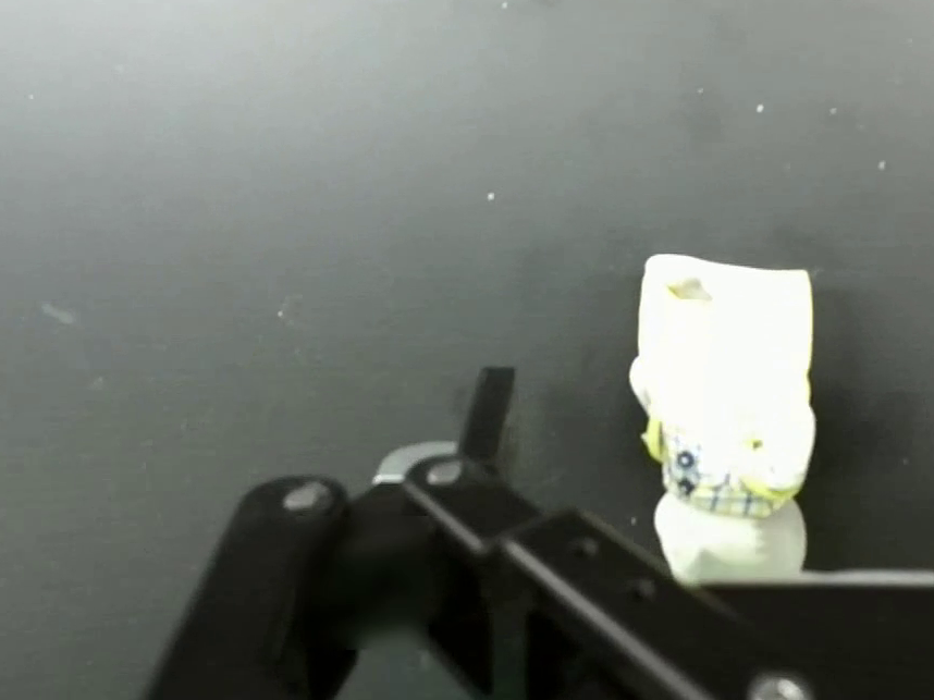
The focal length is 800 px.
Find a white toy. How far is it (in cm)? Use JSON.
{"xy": [719, 371], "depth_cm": 16.2}
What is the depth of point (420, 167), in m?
0.196
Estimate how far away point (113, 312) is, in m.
0.220
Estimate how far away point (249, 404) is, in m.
0.218
